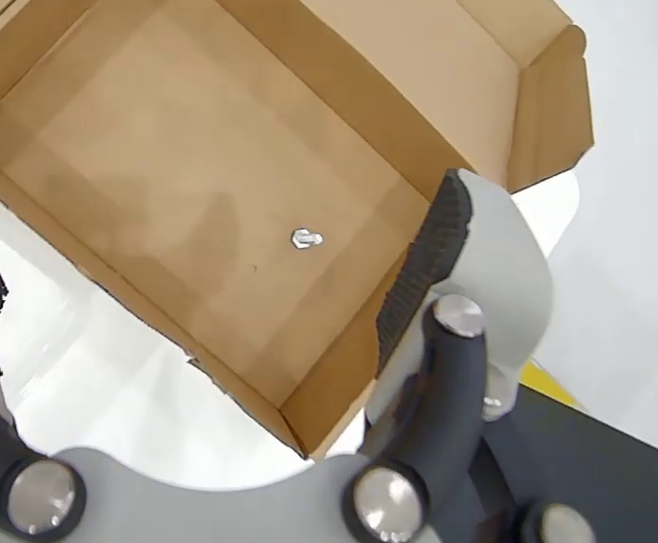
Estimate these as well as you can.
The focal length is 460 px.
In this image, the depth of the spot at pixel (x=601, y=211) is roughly 140.3 centimetres.
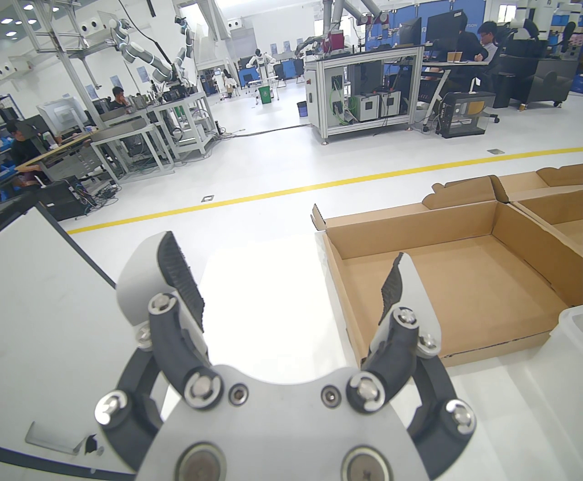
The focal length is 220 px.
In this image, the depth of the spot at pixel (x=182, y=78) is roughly 327.3 centimetres.
